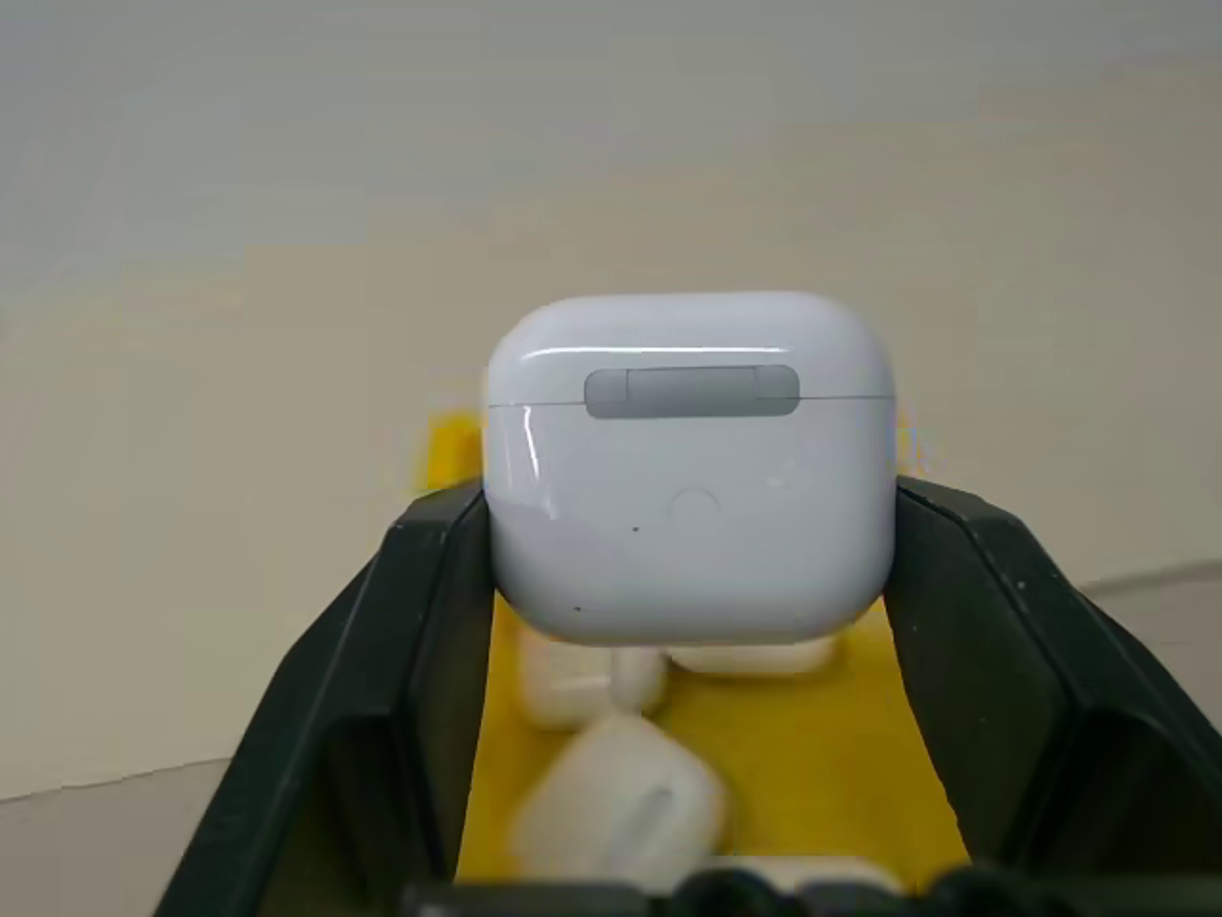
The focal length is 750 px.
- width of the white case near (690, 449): 0.048 meters
